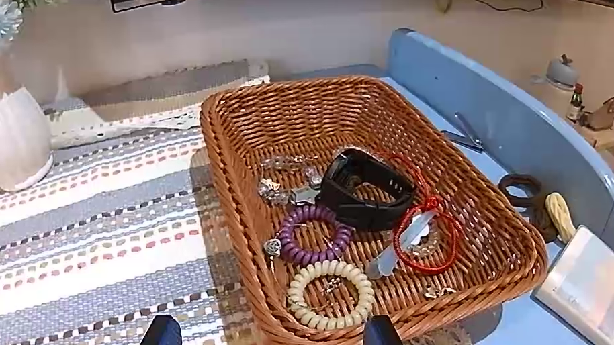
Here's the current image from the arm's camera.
Which direction, right or left, gets the black watch at (353, 167) over to the white vase at (6, 119)?
=> left
The wicker basket at (319, 115) is where the white vase at (6, 119) has to end up. Which way does it move, left or right?
=> right
Hey, quick question: would the black watch at (353, 167) be narrow enough for the gripper if the fingers open to 1 inch? Return a boolean.
=> false
Relative to where the black watch at (353, 167) is in the frame, is the wicker basket at (319, 115) up or down?
=> up
